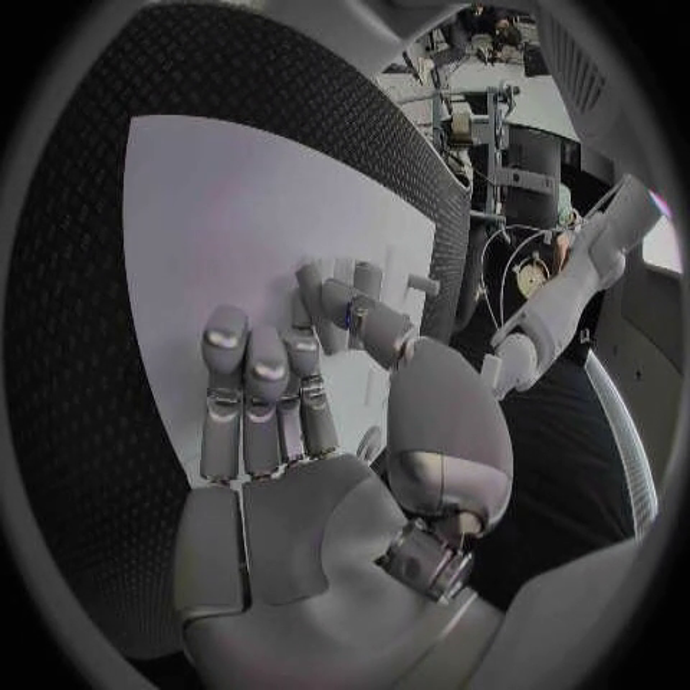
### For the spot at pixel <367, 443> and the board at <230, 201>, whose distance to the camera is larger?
The spot at pixel <367, 443> is further.

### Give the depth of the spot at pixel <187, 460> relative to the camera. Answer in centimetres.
That's 10.4 cm.

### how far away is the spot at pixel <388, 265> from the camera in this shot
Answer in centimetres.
Looks like 21.6 cm.

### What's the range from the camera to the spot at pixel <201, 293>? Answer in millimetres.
The camera is 93 mm from the spot at pixel <201, 293>.

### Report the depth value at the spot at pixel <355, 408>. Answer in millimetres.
Roughly 254 mm.

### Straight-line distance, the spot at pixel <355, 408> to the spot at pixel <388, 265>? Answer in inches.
About 6.1 in, straight-line.

